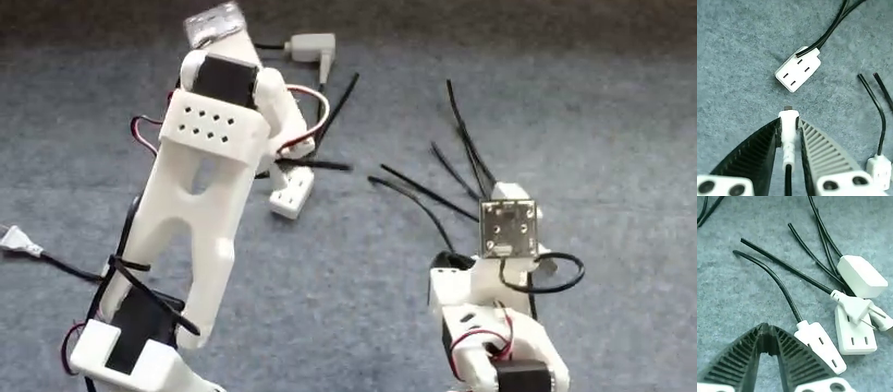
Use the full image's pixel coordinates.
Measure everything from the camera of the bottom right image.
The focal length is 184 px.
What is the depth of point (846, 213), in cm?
25.4
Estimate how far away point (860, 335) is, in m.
0.174
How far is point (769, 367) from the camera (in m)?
0.183
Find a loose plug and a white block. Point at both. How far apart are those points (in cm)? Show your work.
Loose plug: pixel (854, 305), depth ≈ 17.1 cm
White block: pixel (861, 276), depth ≈ 18.2 cm
Gap across the image ≈ 3.0 cm
Depth gap = 18.2 - 17.1 = 1.1 cm
Total distance = sqrt(gap across the image^2 + depth gap^2) = sqrt(3.0^2 + 1.1^2) = 3.2 cm
